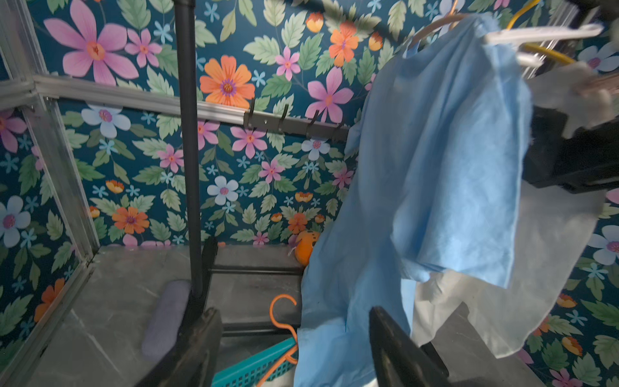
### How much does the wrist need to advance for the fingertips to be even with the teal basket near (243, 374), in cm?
Looks like 13cm.

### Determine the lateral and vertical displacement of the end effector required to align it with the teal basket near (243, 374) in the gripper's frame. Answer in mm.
Move 88mm to the left and 309mm down.

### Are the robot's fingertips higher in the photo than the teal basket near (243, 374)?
Yes.

